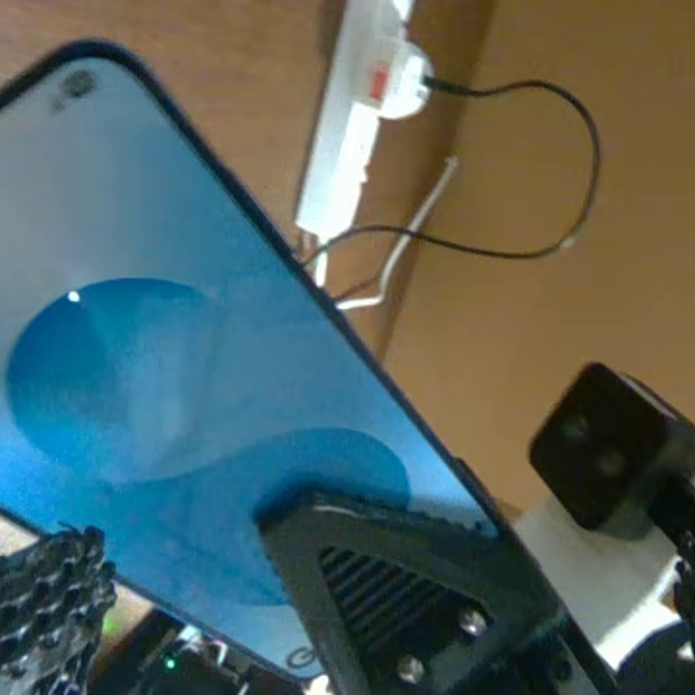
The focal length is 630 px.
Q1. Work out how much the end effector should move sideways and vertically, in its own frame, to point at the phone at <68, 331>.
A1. left 58 millimetres, up 27 millimetres

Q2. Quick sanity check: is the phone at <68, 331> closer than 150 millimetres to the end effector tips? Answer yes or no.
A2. yes

